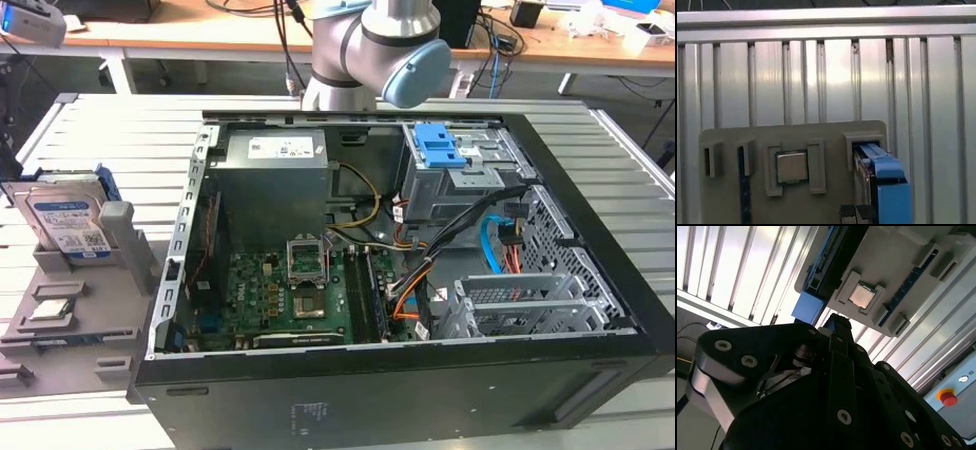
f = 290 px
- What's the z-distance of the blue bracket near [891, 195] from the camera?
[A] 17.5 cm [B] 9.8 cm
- A
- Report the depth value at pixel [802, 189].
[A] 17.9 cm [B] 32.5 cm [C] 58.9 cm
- B
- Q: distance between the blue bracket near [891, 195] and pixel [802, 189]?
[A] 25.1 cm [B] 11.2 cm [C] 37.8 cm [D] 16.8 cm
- D
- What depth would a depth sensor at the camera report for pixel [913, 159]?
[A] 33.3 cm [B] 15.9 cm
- A
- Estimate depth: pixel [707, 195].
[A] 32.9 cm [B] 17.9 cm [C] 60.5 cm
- A
